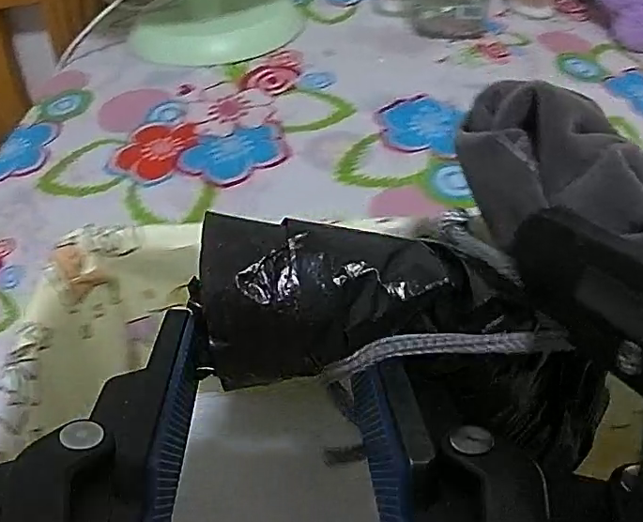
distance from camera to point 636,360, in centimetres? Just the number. 7.2
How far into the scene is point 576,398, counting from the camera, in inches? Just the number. 4.3
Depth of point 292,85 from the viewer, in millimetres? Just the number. 443
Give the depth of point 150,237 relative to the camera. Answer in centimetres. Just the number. 18.1
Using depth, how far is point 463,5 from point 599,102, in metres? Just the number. 0.153
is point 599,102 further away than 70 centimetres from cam nope
